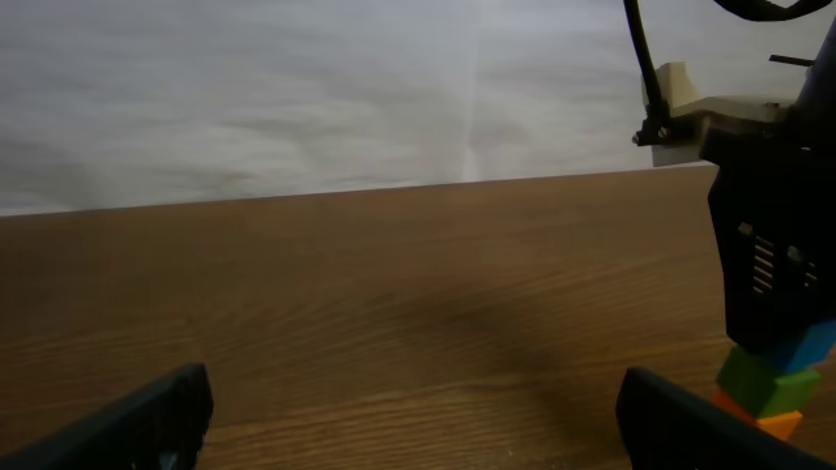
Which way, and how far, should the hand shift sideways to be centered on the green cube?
Estimate: 17.9 cm right.
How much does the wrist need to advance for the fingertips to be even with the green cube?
9.6 cm from the fingertips.
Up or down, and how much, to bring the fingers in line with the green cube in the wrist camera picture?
Target offset 9.3 cm down.
